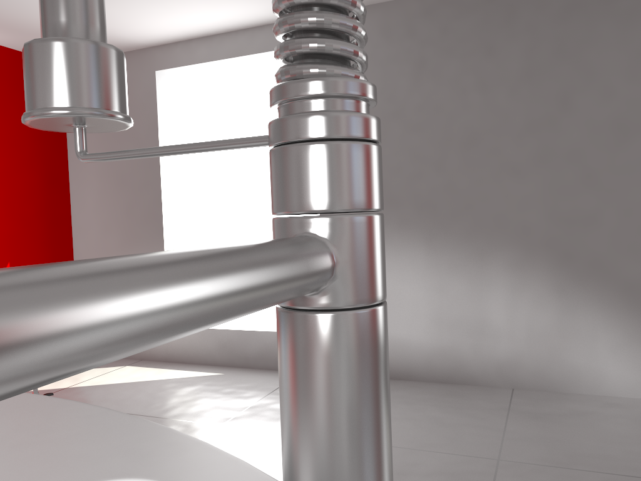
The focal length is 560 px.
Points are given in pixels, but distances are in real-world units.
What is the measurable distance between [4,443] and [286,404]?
2.16ft

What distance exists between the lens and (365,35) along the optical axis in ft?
0.64

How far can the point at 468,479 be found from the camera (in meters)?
2.39

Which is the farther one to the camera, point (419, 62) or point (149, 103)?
point (149, 103)

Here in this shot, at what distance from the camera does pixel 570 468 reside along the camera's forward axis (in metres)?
2.45

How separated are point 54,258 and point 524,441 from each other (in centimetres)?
397

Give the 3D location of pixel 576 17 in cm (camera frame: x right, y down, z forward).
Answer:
(154, -134, 334)

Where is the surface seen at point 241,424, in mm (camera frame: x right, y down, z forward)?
(-444, 1041, 3136)

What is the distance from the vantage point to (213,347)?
4.45 meters

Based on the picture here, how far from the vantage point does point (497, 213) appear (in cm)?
357

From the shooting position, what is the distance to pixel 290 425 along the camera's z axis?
0.64 feet

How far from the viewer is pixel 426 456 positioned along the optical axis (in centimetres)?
263

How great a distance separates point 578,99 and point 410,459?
232 centimetres

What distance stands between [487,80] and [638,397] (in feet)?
7.02

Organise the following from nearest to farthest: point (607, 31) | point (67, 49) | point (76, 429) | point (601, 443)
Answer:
point (67, 49) → point (76, 429) → point (601, 443) → point (607, 31)

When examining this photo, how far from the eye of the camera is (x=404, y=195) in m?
3.79

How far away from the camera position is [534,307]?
138 inches

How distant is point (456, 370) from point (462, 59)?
204 cm

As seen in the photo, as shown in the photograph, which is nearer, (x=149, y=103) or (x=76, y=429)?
(x=76, y=429)

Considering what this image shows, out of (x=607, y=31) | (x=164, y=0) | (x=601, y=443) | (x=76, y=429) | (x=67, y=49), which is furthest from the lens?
(x=164, y=0)

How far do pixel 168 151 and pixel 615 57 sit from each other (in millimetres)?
3683

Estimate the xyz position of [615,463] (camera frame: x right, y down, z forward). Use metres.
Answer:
(1.32, 1.00, 2.48)

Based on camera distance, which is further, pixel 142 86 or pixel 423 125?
pixel 142 86
